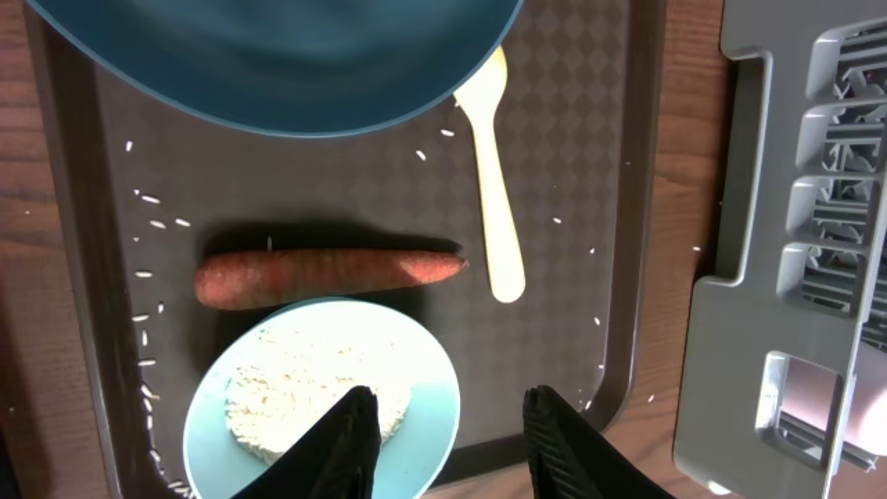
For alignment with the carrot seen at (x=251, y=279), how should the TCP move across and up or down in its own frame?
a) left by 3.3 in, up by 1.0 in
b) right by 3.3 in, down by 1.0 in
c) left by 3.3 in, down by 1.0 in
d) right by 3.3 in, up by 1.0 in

c)

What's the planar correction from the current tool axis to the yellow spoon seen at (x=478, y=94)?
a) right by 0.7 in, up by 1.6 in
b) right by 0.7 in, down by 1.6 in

a)

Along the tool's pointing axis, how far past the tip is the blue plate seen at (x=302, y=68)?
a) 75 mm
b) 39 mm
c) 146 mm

c)

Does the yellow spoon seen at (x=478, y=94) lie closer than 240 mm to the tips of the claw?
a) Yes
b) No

a)

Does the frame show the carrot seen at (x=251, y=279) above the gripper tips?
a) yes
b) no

a)

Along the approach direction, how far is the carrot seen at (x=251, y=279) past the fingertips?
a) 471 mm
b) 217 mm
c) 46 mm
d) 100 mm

d)

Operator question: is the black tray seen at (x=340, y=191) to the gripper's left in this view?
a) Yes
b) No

a)

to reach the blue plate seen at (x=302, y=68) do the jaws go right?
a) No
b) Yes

a)

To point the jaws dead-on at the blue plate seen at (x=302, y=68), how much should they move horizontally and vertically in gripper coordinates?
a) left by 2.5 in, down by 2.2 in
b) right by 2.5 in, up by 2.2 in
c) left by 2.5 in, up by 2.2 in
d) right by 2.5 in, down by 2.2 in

c)

